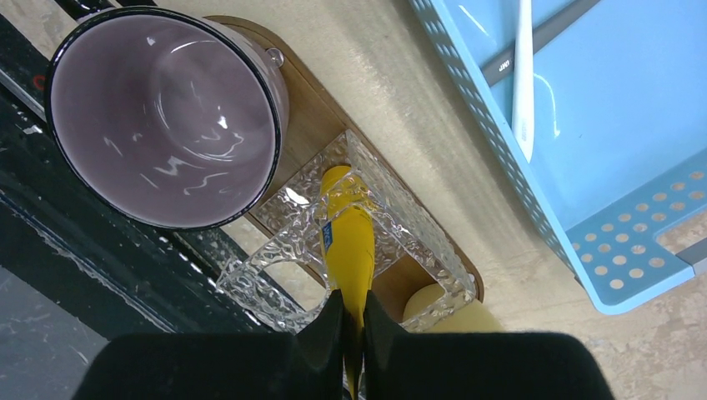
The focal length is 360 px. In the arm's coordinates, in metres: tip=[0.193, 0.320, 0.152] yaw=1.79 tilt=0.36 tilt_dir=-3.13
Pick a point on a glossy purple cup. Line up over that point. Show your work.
Glossy purple cup: at (167, 107)
Going straight down, the gripper lands at: (340, 182)
Gap right in the picture ≈ -0.101 m
Gap up in the picture ≈ 0.062 m
Picture right, in the arm's axes = (cos(yaw), sin(yaw)) = (cos(1.79), sin(1.79)) = (-0.217, 0.976)
Picture up, in the arm's axes = (-sin(yaw), cos(yaw)) = (-0.976, -0.217)
Move = gap right · picture right + gap up · picture up = -0.101 · (-0.217, 0.976) + 0.062 · (-0.976, -0.217) = (-0.039, -0.112) m
New position = tip + move = (0.193, 0.320) + (-0.039, -0.112) = (0.154, 0.208) m
Length of the move = √((-0.039)² + (-0.112)²) = 0.119 m
Already lined up (within 0.02 m)? 0.119 ≥ 0.02, so no
